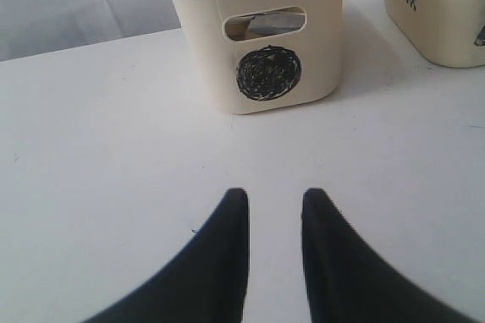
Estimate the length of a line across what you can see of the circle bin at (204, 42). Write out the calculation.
True size ≈ 15.5 cm
Opposite edges: (185, 34), (341, 3)
Size in pixels = sqrt((341 - 185)^2 + (34 - 3)^2) = 159 px
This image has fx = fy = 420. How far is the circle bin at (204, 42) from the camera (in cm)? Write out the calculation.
Depth = focal length * true size / size in pixels = 420 * 15.5 / 159 = 40.9 cm
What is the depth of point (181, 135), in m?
0.46
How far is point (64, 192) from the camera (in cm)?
40.8
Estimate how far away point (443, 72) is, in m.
0.49
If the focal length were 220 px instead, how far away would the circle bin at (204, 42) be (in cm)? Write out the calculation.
Depth = focal length * true size / size in pixels = 220 * 15.5 / 159 = 21.4 cm
